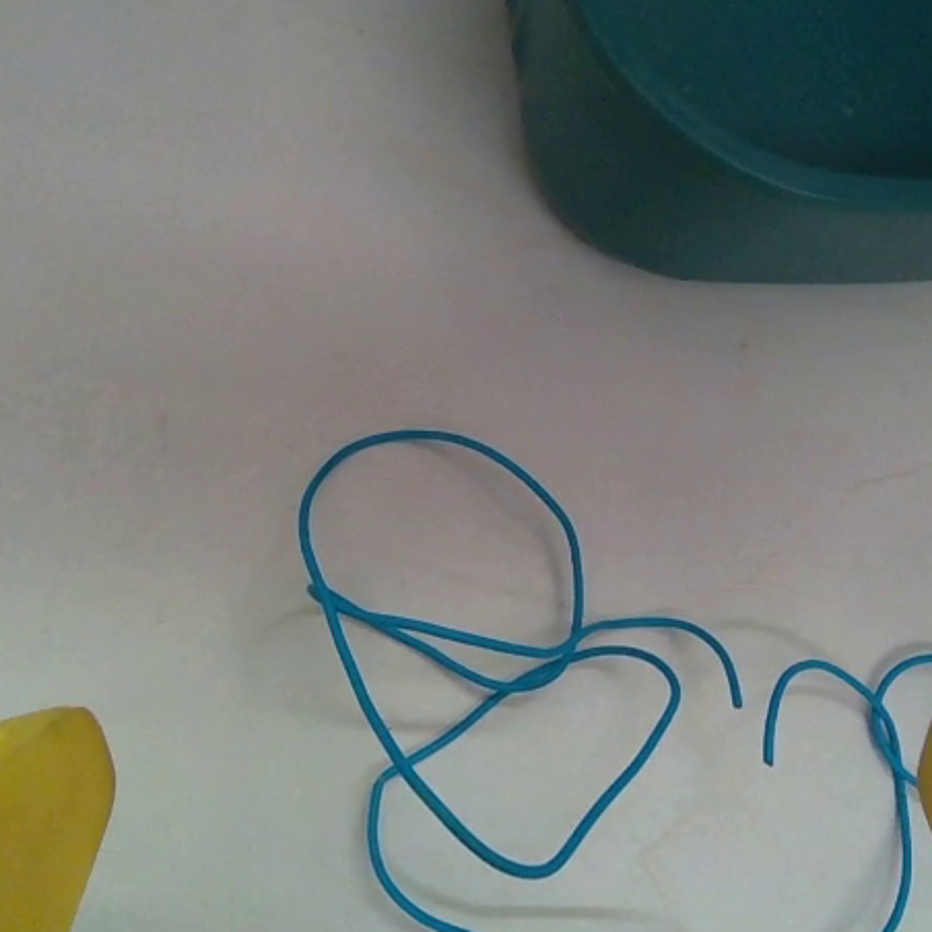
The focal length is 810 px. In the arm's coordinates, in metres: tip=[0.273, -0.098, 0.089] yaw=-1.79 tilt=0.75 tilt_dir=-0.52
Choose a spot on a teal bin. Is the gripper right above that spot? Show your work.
Teal bin: pixel (743, 116)
Going straight down, the gripper lands at: (415, 711)
Error right in the image ≈ 0.083 m
Error up in the image ≈ 0.147 m
Image right, in the arm's axes = (cos(yaw), sin(yaw)) = (cos(-1.79), sin(-1.79)) = (-0.217, -0.976)
Image up, in the arm's axes = (-sin(yaw), cos(yaw)) = (0.976, -0.217)
Move = error right × image right + error up × image up = 0.083 × (-0.217, -0.976) + 0.147 × (0.976, -0.217) = (0.125, -0.113) m
Target = tip + move = (0.273, -0.098) + (0.125, -0.113) = (0.398, -0.211) m
Length of the move = √(0.125² + (-0.113)²) = 0.169 m
Lined up (within 0.02 m)? 0.169 ≥ 0.02, so no
